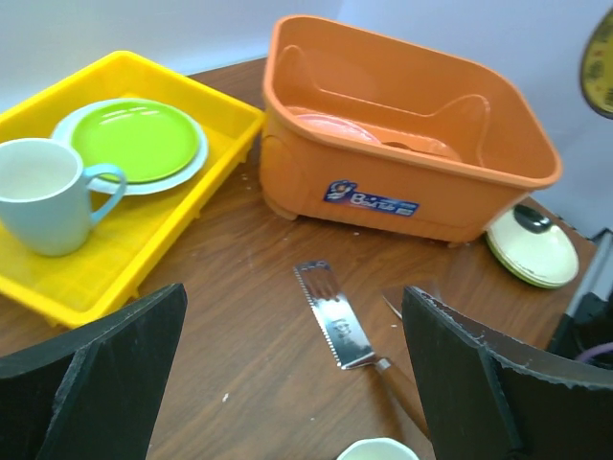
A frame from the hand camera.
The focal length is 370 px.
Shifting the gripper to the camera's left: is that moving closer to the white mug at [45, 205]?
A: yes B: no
A
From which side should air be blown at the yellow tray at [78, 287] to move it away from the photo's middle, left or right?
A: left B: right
B
